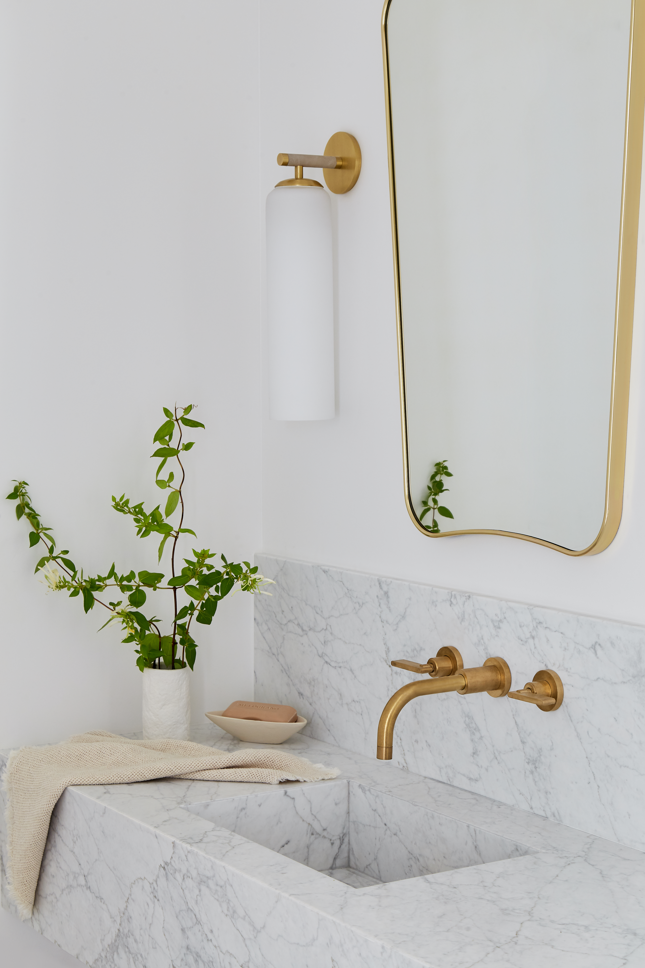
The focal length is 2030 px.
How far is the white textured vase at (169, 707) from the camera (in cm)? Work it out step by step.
Edges: (164, 668), (164, 738)
Real size ≈ 10.8 cm
Apparent size = 738 - 668 = 70 px
Depth = focal length * real size / apparent size = 2030 * 10.8 / 70 = 313.2 cm
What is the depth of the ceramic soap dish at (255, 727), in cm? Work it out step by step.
Edges: (206, 716), (306, 722)
Real size ≈ 15.4 cm
Apparent size = sqrt((306 - 206)^2 + (722 - 716)^2) = 100 px
Depth = focal length * real size / apparent size = 2030 * 15.4 / 100 = 312.6 cm
